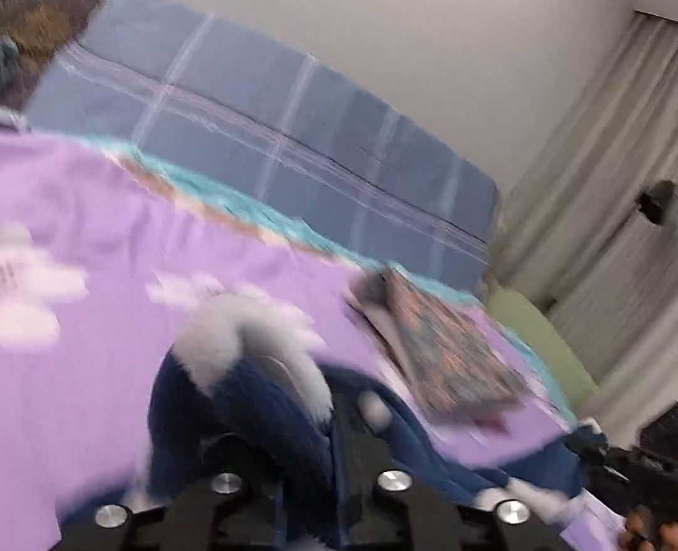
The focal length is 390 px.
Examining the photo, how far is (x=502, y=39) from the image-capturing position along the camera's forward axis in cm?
123.8

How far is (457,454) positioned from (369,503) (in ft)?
1.345

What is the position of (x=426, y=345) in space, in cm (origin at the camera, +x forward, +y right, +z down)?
(49.3, 11.6, 9.1)

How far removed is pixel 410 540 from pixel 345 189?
1.044 meters

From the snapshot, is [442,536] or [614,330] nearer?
[442,536]

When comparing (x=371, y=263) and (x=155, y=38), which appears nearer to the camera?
(x=155, y=38)

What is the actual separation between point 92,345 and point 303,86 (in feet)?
3.015

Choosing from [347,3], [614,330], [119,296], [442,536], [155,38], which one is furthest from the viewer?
[614,330]

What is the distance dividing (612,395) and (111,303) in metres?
1.483

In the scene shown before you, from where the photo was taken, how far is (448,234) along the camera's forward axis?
1.290 meters

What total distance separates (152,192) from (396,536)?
2.262 feet

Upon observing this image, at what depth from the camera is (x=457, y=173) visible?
1319mm

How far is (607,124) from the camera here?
1.351 m

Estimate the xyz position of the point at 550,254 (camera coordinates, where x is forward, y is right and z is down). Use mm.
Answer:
(1469, 897, -104)

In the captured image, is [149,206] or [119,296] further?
[149,206]

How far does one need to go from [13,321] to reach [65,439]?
12.0 centimetres

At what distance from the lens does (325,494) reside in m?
0.088

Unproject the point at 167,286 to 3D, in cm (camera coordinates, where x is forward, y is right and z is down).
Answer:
(45.0, -21.4, 1.1)

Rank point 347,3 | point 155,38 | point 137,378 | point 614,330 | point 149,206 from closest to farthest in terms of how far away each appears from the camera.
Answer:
point 137,378 → point 149,206 → point 155,38 → point 347,3 → point 614,330

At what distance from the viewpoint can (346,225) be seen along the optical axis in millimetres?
1063

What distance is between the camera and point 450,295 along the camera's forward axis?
120.5 cm

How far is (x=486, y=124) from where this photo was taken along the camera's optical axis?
1441mm

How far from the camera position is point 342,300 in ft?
2.223
